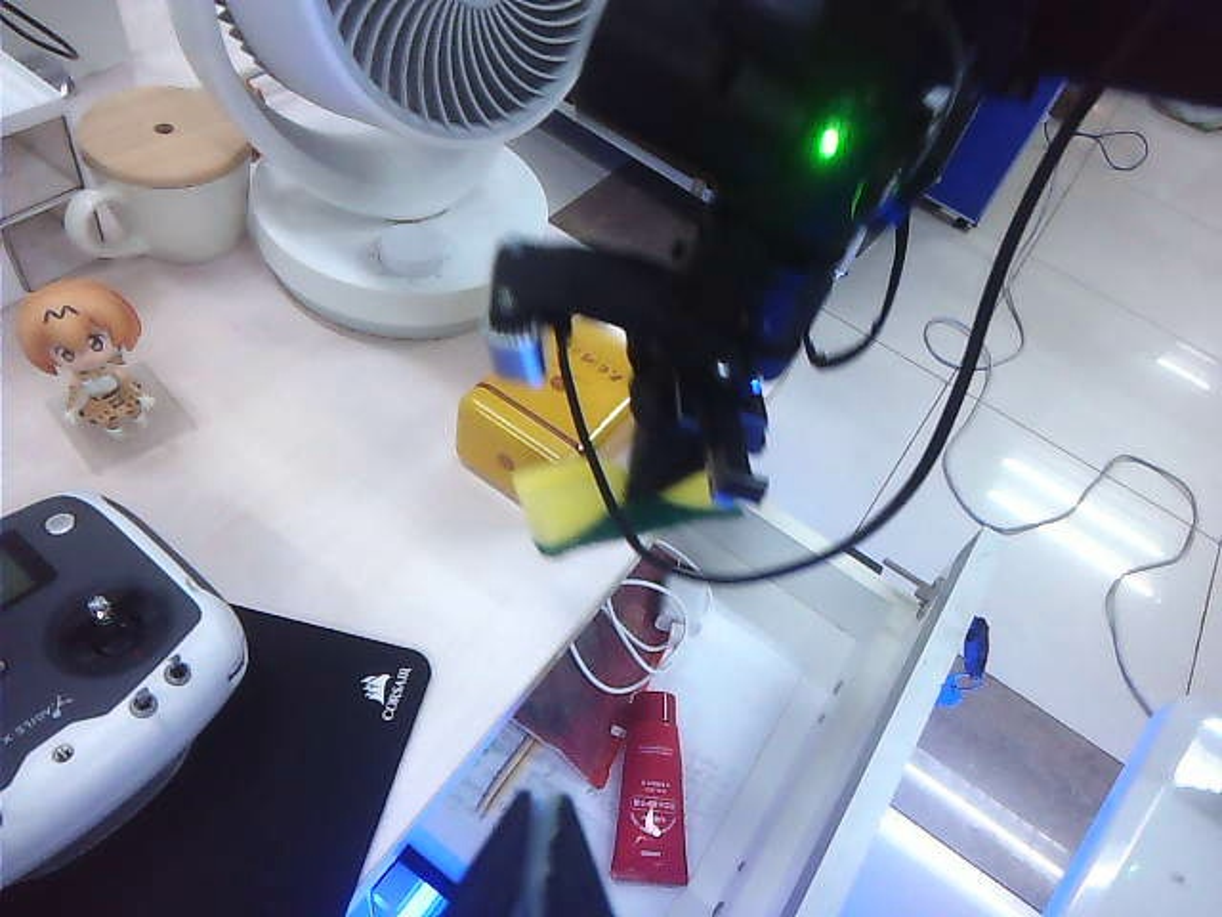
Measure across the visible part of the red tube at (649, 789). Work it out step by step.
Physical size ≈ 4.4 cm
Edge pixels: (619, 789), (682, 789)
Size in the image = 682 − 619 = 63 px
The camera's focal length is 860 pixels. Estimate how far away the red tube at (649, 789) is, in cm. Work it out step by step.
Depth = focal length × physical size ÷ size in the image = 860 × 4.4 ÷ 63 = 60.1 cm
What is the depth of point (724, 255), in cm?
32.4
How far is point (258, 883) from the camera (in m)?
0.39
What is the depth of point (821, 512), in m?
1.62
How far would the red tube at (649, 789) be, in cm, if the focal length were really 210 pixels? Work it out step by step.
Depth = focal length × physical size ÷ size in the image = 210 × 4.4 ÷ 63 = 14.7 cm
